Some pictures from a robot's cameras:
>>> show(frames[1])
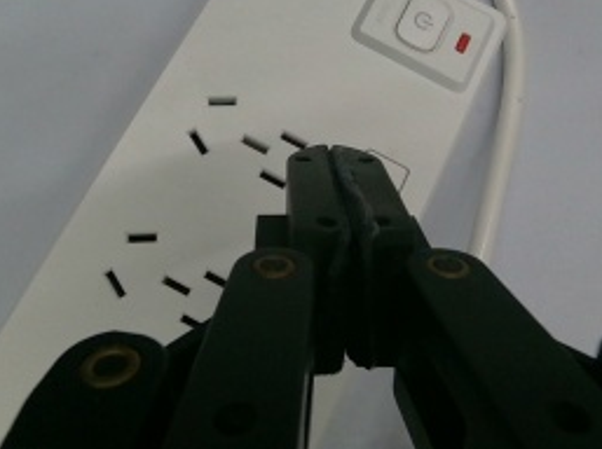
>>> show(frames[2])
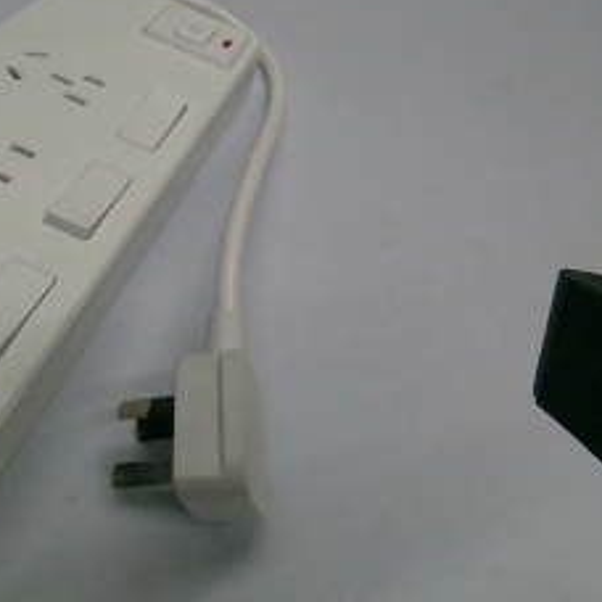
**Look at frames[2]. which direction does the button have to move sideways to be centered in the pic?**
right

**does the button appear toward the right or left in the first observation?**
right

